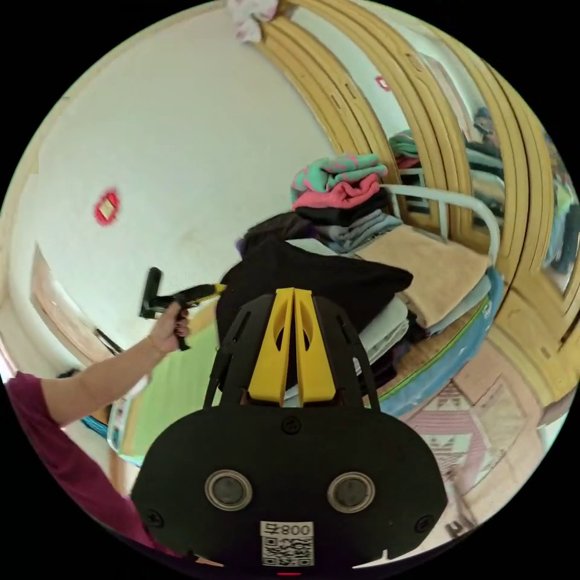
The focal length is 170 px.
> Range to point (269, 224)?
About 0.771 m
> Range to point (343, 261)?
About 0.291 m
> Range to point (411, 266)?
About 0.396 m
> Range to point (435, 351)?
About 0.295 m
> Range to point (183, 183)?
About 0.698 m
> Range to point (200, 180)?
About 0.728 m
